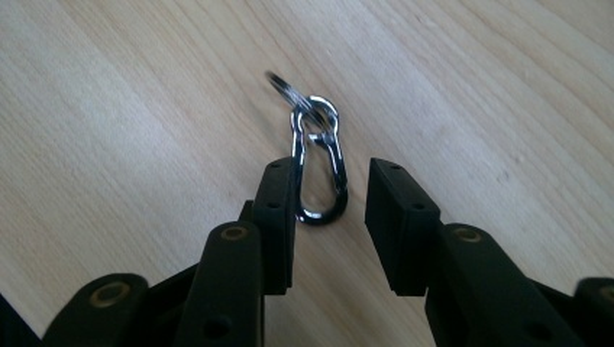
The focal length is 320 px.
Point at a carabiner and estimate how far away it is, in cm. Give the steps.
Pixel: (314, 110)
Edge pixels: (303, 96), (329, 222)
Size in the image = √((329 - 303)² + (222 - 96)²) = 129 px
True size ≈ 5.0 cm
Depth = focal length × true size / size in the image = 320 × 5.0 / 129 = 12.4 cm
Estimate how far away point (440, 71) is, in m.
0.12
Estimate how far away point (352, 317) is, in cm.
12.3
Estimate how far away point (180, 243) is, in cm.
12.3
